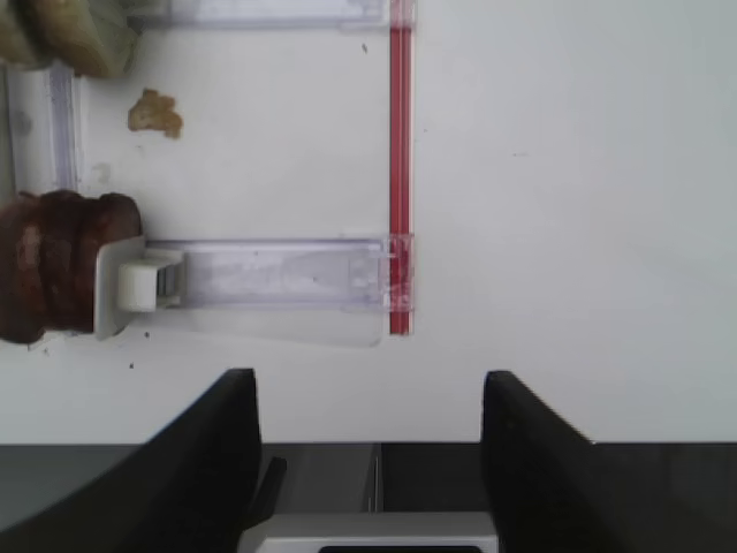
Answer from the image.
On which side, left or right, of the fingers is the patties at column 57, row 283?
left
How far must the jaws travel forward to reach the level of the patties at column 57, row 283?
4.3 inches
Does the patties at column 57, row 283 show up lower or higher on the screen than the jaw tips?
higher
